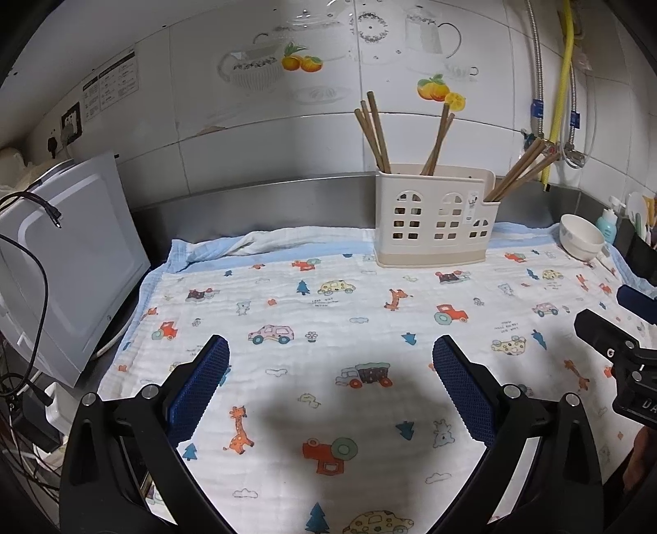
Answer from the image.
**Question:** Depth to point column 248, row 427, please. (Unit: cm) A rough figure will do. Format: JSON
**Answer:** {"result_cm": 18}

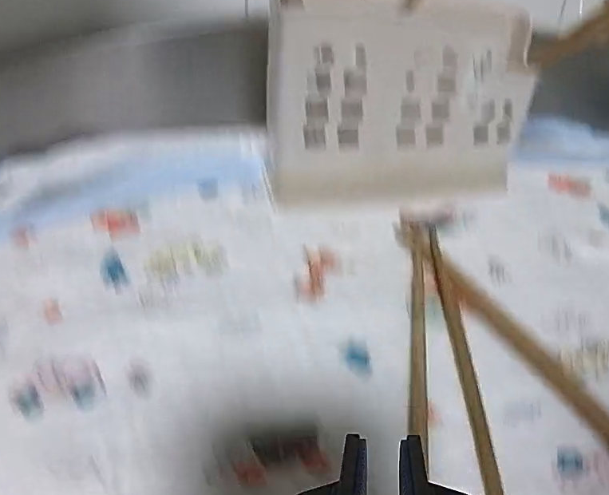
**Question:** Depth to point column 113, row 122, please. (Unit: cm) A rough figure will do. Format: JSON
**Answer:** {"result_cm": 37}

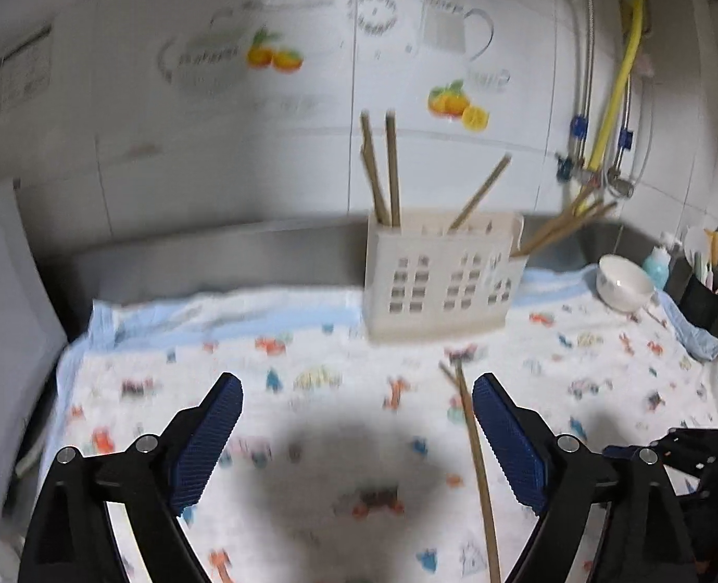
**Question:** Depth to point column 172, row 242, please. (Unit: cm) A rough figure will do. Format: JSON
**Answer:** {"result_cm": 34}

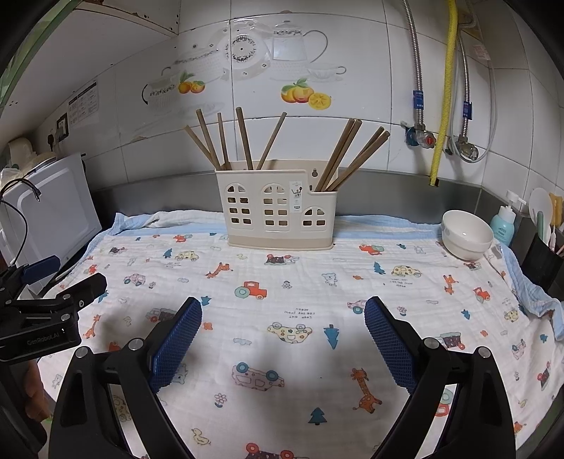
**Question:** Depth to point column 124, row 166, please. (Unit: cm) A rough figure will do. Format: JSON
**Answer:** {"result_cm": 45}

